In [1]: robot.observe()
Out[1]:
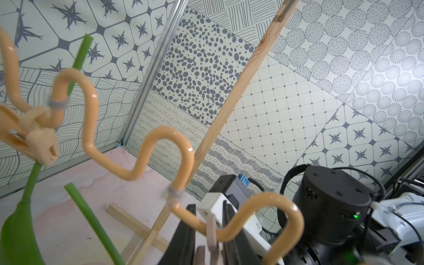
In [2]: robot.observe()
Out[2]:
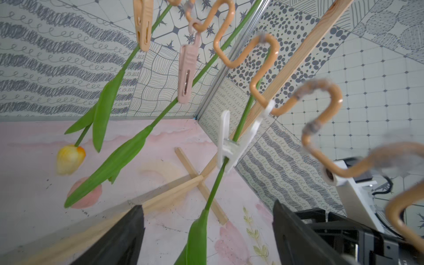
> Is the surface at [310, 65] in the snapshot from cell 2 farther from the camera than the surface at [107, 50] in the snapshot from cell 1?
yes
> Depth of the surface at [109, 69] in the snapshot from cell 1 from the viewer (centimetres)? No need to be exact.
around 44 cm
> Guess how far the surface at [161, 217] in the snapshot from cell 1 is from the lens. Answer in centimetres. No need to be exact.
around 37 cm
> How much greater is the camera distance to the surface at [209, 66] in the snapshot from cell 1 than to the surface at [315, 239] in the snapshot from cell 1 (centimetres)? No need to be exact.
around 43 cm
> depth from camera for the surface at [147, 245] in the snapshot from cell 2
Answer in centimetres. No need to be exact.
around 31 cm
